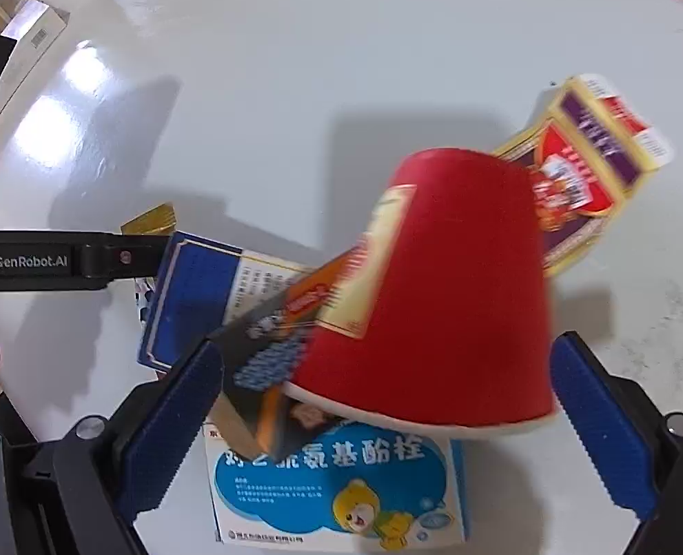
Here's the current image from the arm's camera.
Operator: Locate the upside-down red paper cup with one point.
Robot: (445, 291)
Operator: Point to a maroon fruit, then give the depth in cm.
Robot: maroon fruit not found
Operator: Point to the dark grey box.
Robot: (259, 353)
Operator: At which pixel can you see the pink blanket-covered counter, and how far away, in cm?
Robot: not visible
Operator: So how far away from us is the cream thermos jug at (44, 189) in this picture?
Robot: not visible
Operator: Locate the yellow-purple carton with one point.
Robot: (597, 153)
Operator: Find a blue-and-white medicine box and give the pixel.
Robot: (342, 491)
